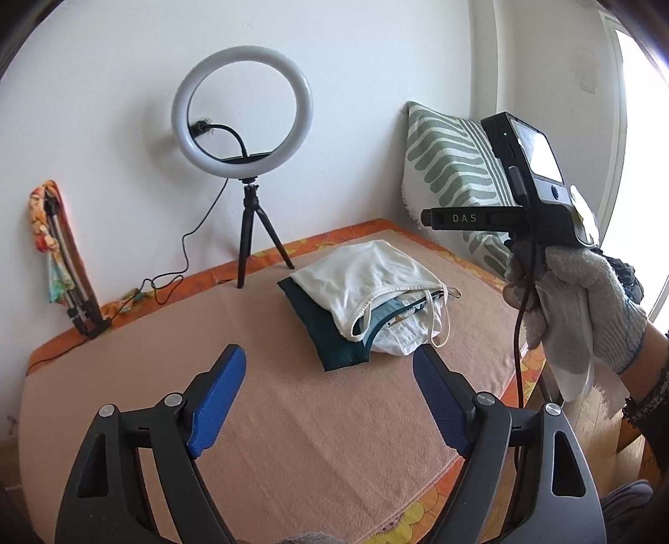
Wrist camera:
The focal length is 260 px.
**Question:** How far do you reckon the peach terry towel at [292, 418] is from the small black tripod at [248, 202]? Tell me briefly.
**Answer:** Approximately 39.8 cm.

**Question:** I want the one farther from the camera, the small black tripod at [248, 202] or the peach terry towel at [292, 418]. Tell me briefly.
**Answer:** The small black tripod is farther.

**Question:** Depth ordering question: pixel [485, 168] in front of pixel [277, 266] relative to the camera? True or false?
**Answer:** false

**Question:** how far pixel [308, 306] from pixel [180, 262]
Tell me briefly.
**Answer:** Best guess: 35.4 cm.

